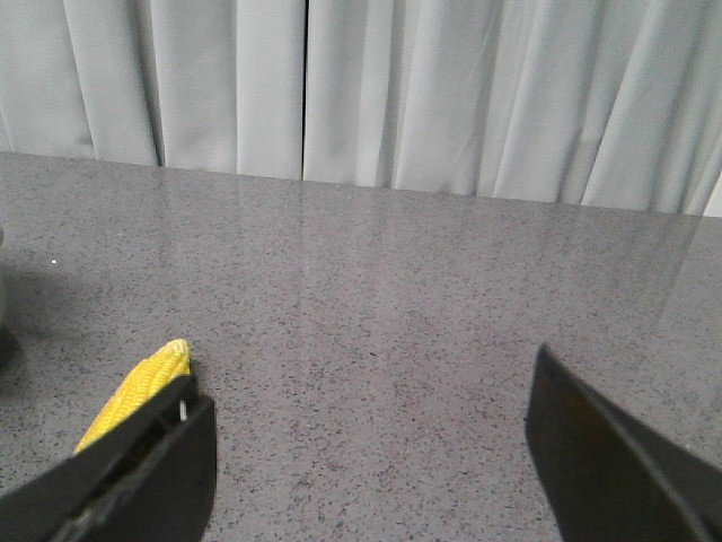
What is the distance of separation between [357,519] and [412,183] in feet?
1.71

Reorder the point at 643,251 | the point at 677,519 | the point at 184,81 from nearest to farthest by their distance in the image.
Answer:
the point at 677,519 < the point at 643,251 < the point at 184,81

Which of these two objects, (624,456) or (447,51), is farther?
(447,51)

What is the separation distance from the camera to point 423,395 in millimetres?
428

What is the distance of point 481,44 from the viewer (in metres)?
0.69

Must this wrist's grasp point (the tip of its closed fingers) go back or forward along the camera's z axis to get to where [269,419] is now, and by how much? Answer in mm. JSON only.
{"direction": "forward", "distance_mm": 279}

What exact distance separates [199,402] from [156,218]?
58.3 cm

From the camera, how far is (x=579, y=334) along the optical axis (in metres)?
0.51

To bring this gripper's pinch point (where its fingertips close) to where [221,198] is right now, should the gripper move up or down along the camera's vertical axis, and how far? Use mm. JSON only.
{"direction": "up", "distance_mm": 108}

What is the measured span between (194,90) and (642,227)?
0.61 metres

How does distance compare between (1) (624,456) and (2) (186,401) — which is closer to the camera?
(1) (624,456)

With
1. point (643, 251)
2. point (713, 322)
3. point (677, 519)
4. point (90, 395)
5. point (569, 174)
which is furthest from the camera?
point (569, 174)

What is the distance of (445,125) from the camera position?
73.4 centimetres

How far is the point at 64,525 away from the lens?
0.216 feet

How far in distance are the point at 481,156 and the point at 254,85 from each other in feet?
1.04

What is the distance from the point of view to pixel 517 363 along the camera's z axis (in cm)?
47.0

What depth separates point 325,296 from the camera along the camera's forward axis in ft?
1.76

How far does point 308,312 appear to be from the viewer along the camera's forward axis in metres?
0.51

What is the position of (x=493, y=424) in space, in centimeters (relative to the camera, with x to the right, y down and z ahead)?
(9.9, 12.1, 40.7)

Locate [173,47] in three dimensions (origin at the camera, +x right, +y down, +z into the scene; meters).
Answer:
(-0.232, -0.264, 0.704)

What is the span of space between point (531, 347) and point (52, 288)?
0.44 metres

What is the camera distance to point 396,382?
438 mm

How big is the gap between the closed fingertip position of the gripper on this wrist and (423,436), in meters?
0.29

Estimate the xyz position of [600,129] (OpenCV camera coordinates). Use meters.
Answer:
(0.322, -0.171, 0.743)

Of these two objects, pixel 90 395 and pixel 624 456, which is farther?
pixel 90 395

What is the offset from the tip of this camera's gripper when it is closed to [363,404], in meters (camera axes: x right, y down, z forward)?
(0.002, 0.077, 0.298)

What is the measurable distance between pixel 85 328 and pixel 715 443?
1.636ft
